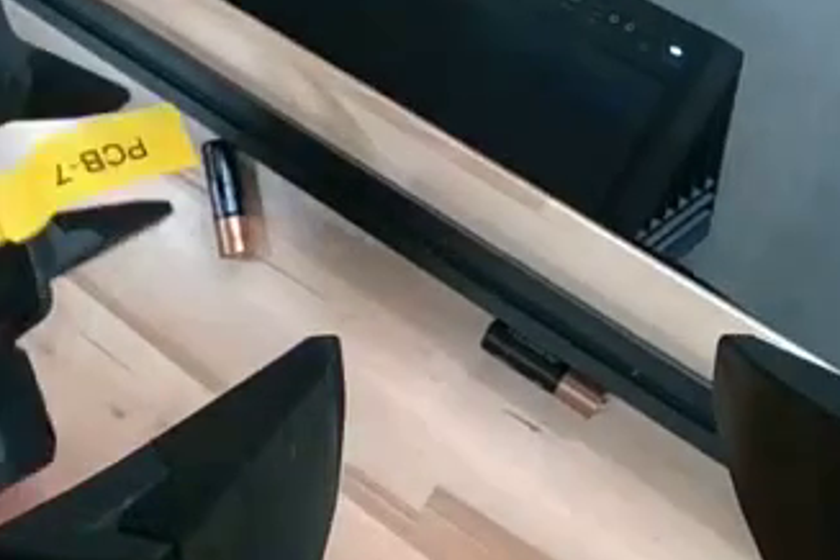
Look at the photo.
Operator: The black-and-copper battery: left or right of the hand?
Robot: Relative to my fingers, the black-and-copper battery is on my left.
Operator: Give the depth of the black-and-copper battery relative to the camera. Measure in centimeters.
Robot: The estimated depth of the black-and-copper battery from the camera is 34 centimetres.
